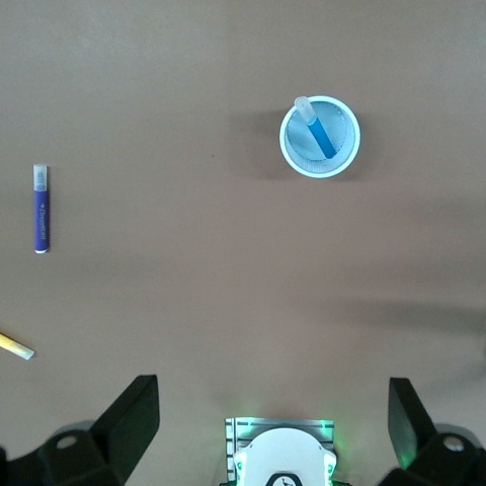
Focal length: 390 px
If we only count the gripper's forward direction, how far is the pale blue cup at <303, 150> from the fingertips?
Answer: 38.7 cm.
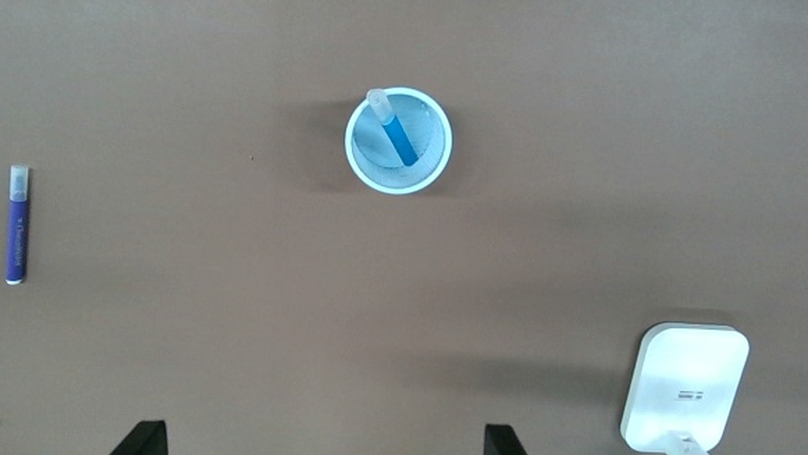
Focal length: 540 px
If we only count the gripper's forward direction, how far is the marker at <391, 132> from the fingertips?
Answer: 32.7 cm.
